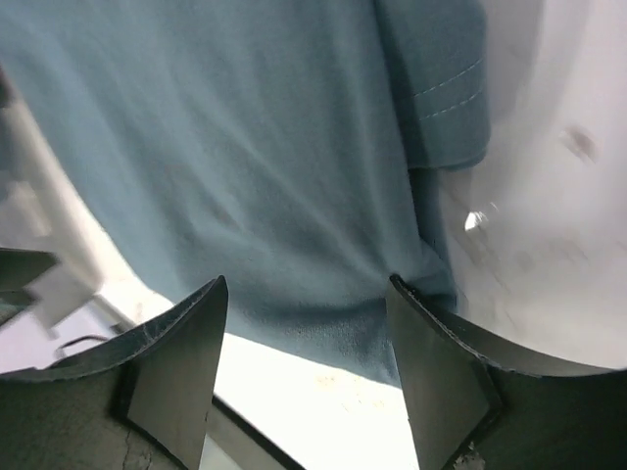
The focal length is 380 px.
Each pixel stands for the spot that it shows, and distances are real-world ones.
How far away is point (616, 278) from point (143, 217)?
0.227 m

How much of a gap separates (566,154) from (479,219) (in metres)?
0.031

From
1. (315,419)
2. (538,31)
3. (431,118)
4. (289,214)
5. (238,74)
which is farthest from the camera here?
(315,419)

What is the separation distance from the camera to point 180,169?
19.2cm

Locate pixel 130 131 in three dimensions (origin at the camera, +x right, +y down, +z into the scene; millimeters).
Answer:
(-95, -55, 201)

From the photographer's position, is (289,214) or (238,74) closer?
(238,74)

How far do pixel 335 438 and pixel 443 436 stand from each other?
20.1 centimetres

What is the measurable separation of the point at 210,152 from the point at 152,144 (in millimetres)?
48

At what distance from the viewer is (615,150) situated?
0.090 meters

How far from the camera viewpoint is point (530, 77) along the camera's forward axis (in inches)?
3.73

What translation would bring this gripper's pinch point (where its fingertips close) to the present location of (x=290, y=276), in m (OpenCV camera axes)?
(-0.008, -0.002, 0.027)

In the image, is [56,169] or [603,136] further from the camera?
[56,169]

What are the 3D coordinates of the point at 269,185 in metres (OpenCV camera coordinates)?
(-0.017, -0.020, 0.156)

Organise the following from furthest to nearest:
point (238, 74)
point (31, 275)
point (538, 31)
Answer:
1. point (31, 275)
2. point (238, 74)
3. point (538, 31)

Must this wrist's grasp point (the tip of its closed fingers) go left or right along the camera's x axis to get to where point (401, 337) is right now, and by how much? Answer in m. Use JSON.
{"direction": "right", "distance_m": 0.033}

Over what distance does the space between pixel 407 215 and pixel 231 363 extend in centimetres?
26.0

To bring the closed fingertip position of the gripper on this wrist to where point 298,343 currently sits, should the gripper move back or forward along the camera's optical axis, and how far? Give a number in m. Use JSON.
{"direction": "forward", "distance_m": 0.042}

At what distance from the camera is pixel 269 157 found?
0.147 metres

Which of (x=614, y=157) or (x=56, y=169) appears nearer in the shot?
(x=614, y=157)

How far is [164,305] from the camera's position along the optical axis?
385mm

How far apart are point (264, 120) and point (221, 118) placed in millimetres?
24

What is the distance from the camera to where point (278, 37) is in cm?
11.7

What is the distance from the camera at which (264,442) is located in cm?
39.0

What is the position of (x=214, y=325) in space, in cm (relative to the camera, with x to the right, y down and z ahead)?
(-3.3, 3.0, 13.0)

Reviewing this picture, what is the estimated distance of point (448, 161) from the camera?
0.380 feet

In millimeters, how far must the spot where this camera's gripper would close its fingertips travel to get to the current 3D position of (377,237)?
34

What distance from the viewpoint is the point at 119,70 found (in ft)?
0.596
